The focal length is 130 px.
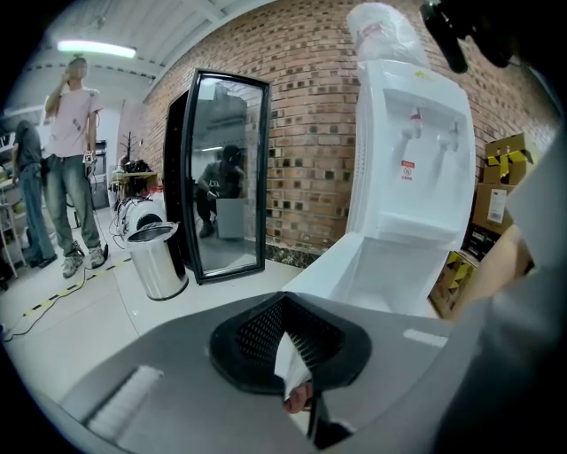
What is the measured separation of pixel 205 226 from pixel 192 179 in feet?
0.708

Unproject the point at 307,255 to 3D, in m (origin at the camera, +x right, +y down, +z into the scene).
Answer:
(0.156, 0.180, 0.781)

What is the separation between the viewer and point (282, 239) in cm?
84.0

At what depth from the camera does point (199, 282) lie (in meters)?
0.581

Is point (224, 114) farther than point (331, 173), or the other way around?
point (331, 173)

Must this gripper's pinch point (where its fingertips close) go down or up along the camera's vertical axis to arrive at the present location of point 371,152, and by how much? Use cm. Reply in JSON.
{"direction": "up", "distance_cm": 20.8}

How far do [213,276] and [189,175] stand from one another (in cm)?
49.2

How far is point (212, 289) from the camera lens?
59.2 centimetres

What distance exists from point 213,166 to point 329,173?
1.800 ft

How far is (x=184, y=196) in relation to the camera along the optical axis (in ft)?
1.525

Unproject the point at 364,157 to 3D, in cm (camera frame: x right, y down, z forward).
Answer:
(21.7, -18.0, 29.5)

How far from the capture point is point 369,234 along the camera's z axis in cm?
26.6

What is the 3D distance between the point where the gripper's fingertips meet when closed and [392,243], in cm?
29.1

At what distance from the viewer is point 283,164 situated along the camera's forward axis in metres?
0.715

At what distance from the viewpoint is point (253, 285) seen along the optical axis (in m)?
0.652

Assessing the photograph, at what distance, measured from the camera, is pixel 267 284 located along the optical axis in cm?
66.6

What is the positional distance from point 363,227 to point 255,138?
1.957 ft

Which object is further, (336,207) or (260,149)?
(336,207)

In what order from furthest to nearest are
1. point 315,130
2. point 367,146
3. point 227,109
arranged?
1. point 315,130
2. point 227,109
3. point 367,146

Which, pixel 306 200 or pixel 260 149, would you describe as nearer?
pixel 260 149

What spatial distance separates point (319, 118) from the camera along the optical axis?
56.8 cm

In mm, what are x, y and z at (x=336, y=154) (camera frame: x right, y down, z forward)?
(271, -355, 592)

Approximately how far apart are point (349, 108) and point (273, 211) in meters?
0.709

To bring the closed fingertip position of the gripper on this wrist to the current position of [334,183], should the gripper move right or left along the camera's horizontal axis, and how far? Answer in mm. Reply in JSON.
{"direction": "right", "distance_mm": 259}

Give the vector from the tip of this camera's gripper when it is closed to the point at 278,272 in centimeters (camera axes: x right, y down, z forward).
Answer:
(-2.7, 22.4, 65.3)

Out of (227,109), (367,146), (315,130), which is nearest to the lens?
(367,146)

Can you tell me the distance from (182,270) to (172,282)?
0.101m
